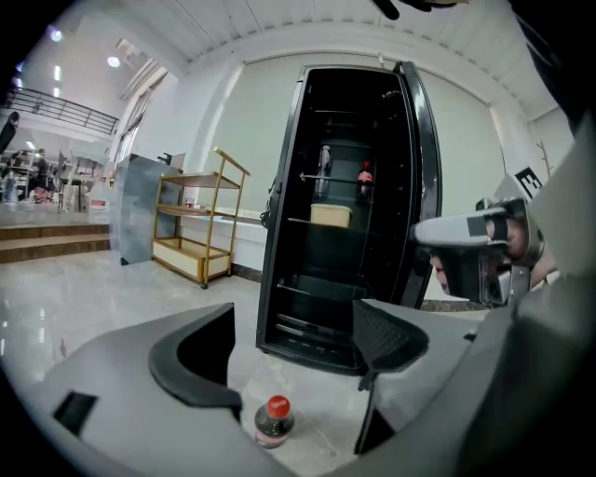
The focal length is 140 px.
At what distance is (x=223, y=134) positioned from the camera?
4.020ft

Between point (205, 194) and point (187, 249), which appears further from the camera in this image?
point (205, 194)

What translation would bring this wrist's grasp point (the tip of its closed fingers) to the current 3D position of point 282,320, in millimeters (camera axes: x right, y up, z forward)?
(-60, -268, 373)

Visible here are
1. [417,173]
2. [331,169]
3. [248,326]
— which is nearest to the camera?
[417,173]

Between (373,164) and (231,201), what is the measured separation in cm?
116.0

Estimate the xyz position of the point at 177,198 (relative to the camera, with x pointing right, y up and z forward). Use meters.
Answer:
(-1.103, 0.346, 1.053)

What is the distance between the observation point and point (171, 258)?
799 millimetres

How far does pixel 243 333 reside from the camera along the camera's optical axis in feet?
1.64

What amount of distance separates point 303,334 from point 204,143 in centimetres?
185.2

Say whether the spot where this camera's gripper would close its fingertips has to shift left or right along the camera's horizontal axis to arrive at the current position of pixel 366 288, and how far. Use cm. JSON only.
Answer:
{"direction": "right", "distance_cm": 25.3}

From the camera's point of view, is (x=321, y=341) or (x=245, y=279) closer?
(x=321, y=341)

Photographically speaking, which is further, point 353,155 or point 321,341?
point 353,155

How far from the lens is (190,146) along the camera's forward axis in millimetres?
1083

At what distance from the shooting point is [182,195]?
1.10 metres

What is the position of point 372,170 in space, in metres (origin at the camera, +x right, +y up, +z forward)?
(0.360, 0.316, 0.588)

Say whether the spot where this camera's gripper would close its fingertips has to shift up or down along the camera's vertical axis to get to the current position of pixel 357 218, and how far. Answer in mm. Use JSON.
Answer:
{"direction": "up", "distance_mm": 134}

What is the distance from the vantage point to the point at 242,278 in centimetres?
102.7

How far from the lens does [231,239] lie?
1001 millimetres

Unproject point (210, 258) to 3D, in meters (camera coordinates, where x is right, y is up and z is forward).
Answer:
(-0.536, -0.141, 0.798)

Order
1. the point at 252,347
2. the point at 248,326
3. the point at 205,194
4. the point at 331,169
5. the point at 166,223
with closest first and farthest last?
the point at 252,347, the point at 248,326, the point at 331,169, the point at 166,223, the point at 205,194

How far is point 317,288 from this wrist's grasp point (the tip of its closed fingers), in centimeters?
40.7

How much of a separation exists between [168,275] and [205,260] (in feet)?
1.27

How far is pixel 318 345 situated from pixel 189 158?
5.778 feet

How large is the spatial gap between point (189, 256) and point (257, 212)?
636 millimetres

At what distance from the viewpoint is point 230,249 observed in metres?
1.01

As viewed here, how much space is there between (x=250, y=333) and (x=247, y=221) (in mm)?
924

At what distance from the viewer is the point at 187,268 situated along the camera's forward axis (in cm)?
76.0
